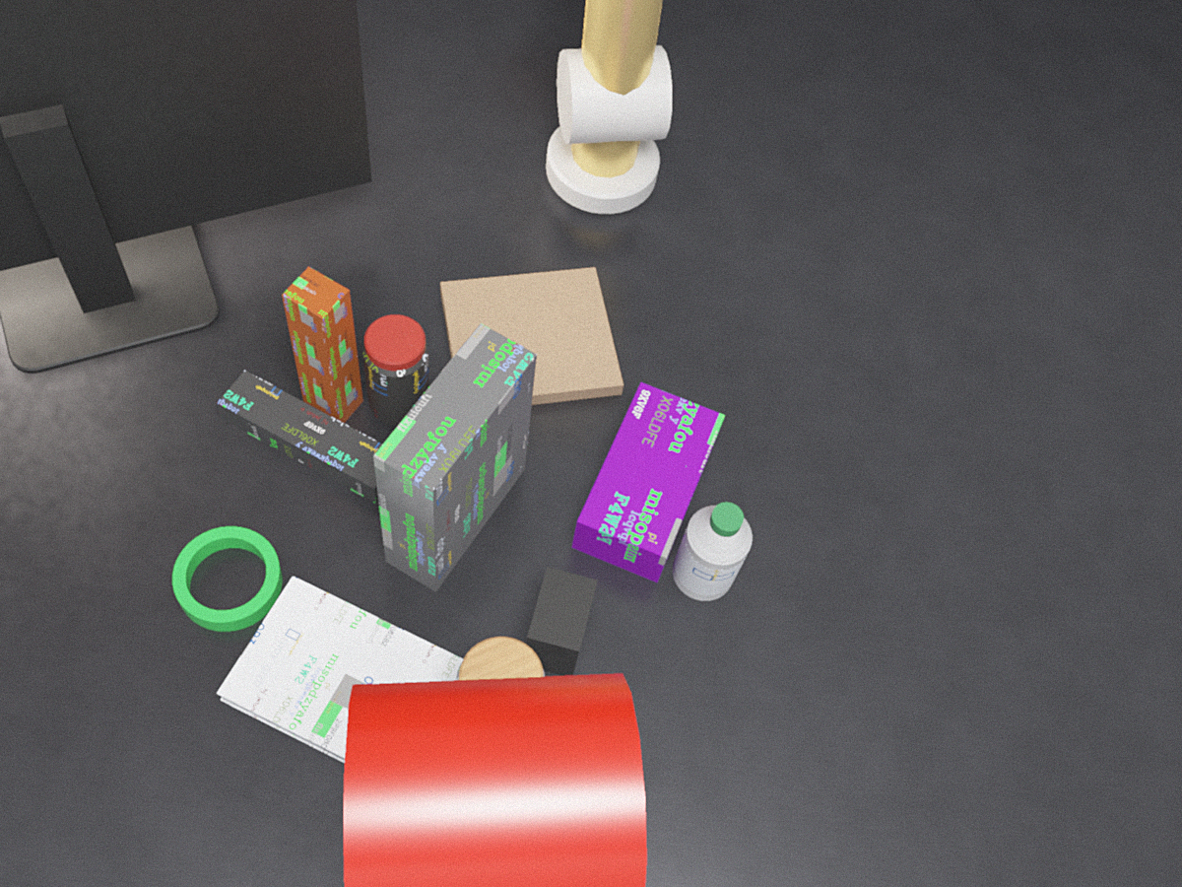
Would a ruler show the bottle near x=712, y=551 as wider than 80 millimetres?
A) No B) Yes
A) No
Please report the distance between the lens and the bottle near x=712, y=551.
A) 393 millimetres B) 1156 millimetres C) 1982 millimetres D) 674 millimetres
B) 1156 millimetres
